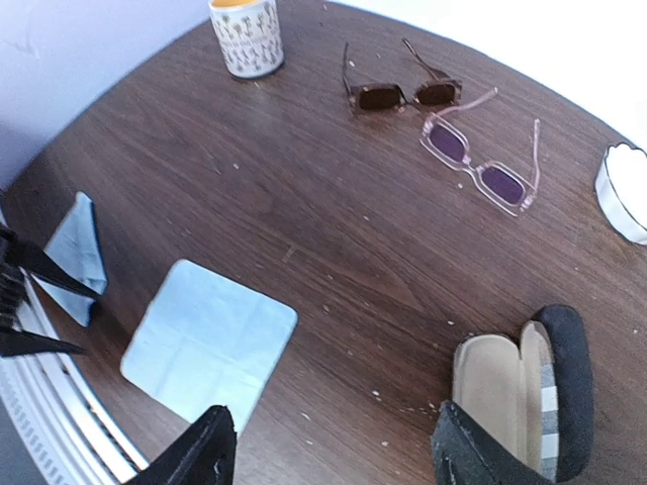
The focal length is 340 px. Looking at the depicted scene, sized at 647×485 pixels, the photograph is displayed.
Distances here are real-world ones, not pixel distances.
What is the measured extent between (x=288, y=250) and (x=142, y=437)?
0.232 meters

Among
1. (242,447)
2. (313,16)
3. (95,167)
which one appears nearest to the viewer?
(242,447)

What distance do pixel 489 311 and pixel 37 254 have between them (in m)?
0.386

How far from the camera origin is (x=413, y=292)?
30.2 cm

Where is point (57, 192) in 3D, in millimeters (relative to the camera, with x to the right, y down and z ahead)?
(-394, -69, 387)

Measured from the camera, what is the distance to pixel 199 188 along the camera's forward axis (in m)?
0.367

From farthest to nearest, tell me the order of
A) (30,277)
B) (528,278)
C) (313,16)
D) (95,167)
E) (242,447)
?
(313,16) > (95,167) > (30,277) > (528,278) > (242,447)

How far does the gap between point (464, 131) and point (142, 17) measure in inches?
24.21

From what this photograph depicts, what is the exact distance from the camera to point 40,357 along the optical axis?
27.9 cm

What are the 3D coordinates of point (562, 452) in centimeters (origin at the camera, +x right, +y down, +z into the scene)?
(19.0, 17.2, 19.5)

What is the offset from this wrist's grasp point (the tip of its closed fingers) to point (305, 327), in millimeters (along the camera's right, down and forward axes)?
(-21, 22, 200)

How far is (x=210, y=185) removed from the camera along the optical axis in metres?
0.368

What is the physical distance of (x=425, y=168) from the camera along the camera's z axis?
0.365 metres

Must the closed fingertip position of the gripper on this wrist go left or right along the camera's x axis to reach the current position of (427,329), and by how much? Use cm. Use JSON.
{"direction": "right", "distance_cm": 8.5}

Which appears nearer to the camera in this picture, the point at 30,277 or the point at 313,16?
the point at 30,277

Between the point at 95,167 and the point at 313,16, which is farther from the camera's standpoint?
the point at 313,16

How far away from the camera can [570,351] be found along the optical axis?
0.232 metres

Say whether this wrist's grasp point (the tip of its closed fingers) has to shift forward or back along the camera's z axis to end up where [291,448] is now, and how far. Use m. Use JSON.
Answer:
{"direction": "forward", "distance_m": 0.153}

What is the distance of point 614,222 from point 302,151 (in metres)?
0.387

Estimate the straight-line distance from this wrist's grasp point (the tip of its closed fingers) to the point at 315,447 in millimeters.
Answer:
192

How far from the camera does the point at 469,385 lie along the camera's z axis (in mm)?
258

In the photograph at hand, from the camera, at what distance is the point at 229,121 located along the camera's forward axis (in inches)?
16.34

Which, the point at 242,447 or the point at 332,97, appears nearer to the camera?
the point at 242,447

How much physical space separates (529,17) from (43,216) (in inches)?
30.67

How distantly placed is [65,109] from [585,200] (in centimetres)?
82.9

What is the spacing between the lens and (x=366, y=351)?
0.281 m

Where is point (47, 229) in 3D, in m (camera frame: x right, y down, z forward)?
(-0.383, -0.014, 0.358)
